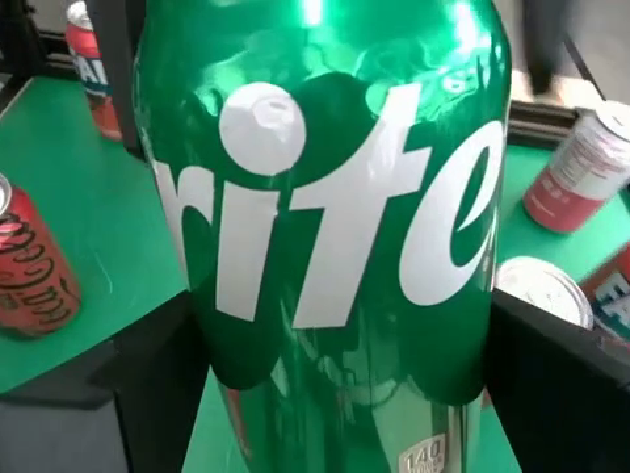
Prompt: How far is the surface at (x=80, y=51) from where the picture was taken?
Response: 380 mm

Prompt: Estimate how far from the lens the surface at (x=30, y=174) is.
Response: 408 mm

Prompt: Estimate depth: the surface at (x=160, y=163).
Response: 70 mm

